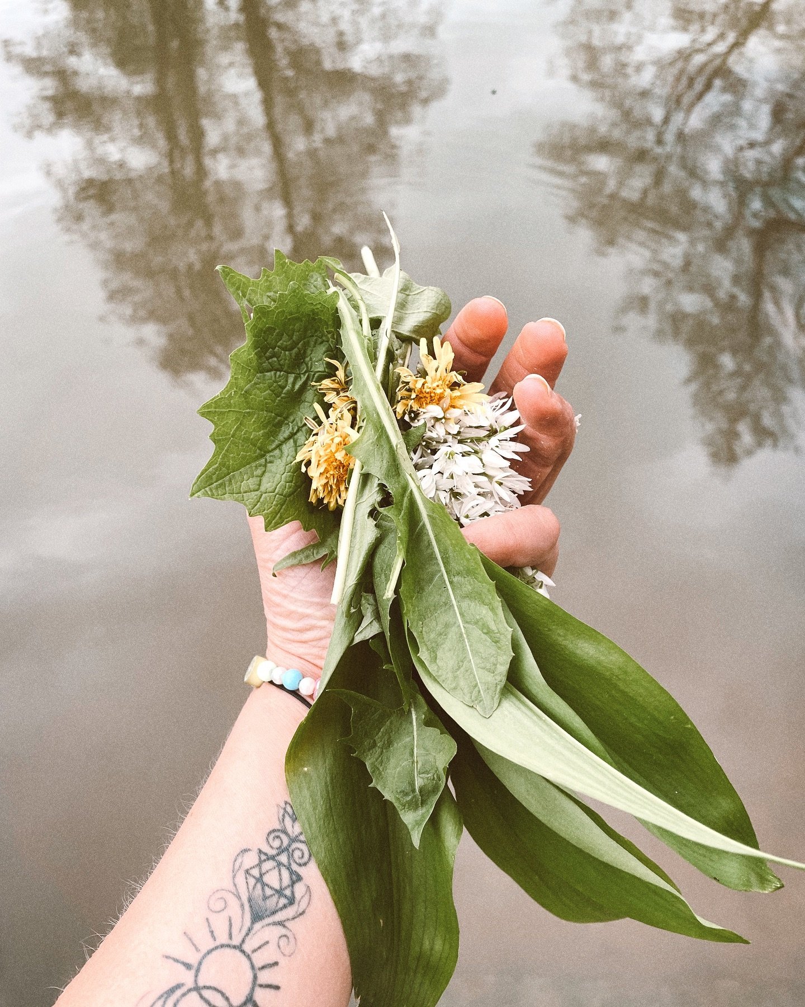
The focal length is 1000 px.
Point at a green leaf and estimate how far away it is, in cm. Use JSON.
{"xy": [432, 552], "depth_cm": 31.7}
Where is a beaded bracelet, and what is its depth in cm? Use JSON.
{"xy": [282, 679], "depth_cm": 41.8}
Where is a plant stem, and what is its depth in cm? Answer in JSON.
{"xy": [378, 373], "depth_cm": 34.3}
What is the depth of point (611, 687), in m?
0.307
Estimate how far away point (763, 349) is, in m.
0.558
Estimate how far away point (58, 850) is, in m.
0.440
